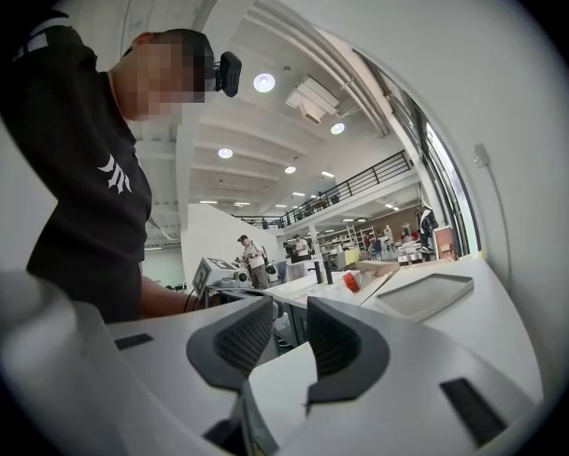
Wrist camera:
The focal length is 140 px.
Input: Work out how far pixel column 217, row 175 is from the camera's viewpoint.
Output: About 5.23 meters
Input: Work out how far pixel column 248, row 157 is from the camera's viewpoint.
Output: About 5.00 meters
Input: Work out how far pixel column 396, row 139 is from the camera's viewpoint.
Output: About 3.80 meters
